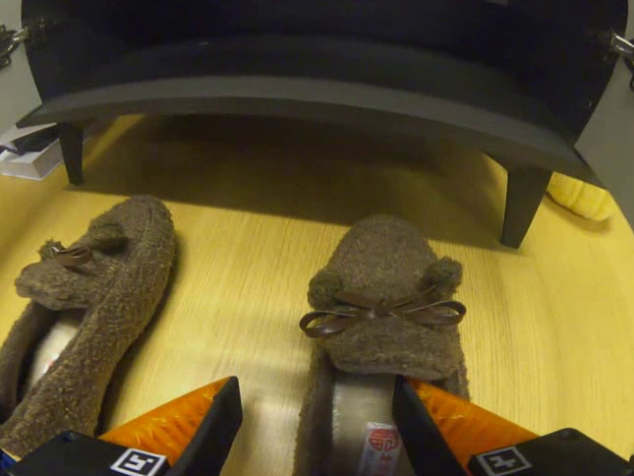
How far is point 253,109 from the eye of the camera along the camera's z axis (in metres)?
0.163

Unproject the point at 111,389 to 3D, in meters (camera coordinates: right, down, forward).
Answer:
(-0.129, 0.105, 0.142)

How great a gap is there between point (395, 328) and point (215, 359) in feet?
0.359

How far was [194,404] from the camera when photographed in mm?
105

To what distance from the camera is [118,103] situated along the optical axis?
0.166 metres

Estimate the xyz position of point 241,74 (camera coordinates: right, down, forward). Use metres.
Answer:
(-0.051, -0.128, 0.183)

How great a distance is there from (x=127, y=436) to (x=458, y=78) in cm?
31.6

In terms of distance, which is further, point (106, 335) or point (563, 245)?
point (563, 245)

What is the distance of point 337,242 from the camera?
23.4 cm

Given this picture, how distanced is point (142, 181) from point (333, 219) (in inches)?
7.54

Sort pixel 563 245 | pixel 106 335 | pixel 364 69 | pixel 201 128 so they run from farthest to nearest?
1. pixel 201 128
2. pixel 563 245
3. pixel 364 69
4. pixel 106 335

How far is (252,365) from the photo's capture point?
0.548ft

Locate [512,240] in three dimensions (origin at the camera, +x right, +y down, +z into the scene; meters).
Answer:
(0.175, 0.000, 0.241)

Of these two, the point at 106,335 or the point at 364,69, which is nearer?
the point at 106,335

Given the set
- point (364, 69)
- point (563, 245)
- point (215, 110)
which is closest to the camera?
point (215, 110)

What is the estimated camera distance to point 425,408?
0.100m

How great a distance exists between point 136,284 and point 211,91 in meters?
0.137

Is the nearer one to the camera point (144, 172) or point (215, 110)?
point (215, 110)

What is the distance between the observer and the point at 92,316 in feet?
0.424

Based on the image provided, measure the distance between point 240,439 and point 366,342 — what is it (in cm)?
9.9

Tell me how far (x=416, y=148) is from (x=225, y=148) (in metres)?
0.213

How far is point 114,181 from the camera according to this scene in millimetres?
267

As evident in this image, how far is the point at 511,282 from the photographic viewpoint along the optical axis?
0.719 ft
